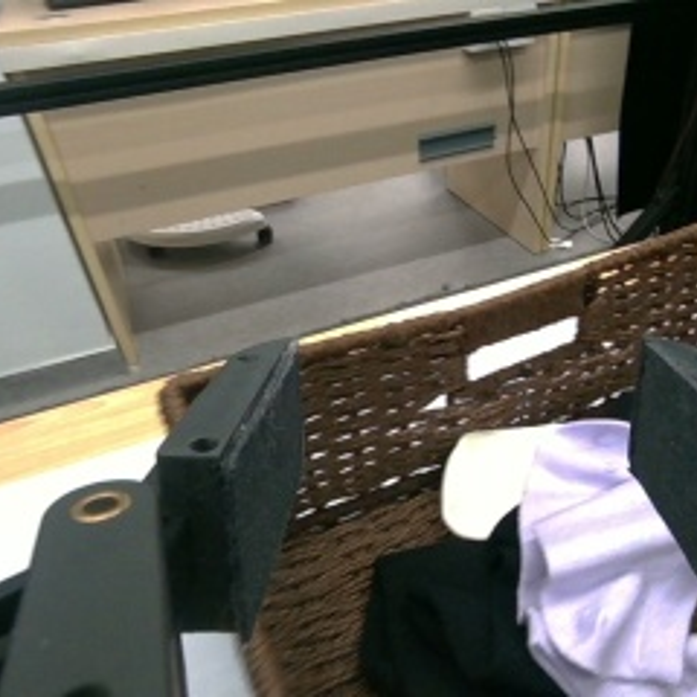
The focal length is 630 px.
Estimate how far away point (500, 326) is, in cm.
34.2
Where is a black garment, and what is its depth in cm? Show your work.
Location: (442, 643)
Edges: (360, 649), (515, 609)
Size in the image = √((515 - 360)² + (649 - 609)²) = 160 px
Actual size ≈ 7.3 cm
Depth = focal length × actual size / size in the image = 630 × 7.3 / 160 = 28.7 cm
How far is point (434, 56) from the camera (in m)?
1.428
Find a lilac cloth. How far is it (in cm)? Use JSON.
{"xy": [611, 588], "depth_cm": 26.1}
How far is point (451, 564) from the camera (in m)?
0.310
